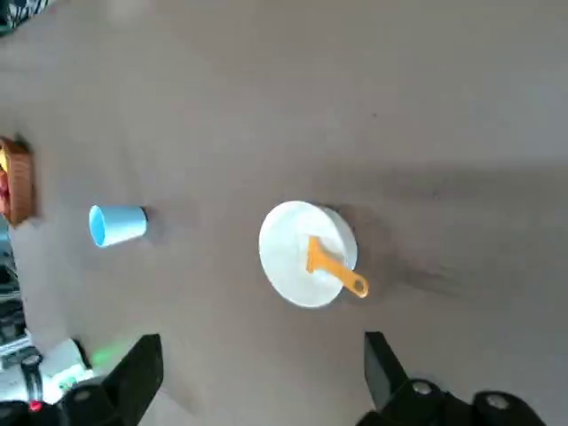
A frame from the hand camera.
How far is the spot at pixel (352, 203) from me, looking through this camera, in m? Leave out the unit.
=> 0.377
How far is the spot at pixel (177, 211) from me, looking through this camera, in m? Leave out the unit.
=> 0.602
How far is the spot at pixel (534, 180) from me, looking through this camera, in m? Leave out the unit.
=> 0.269
How far is the spot at pixel (287, 357) from me, looking through this camera, in m? Leave out the unit.
=> 0.481
How far is the spot at pixel (174, 144) from me, looking through this camera, in m? Leave out the unit.
=> 0.575
How far is the spot at pixel (223, 155) from me, looking through this camera, in m? Leave out the unit.
=> 0.501
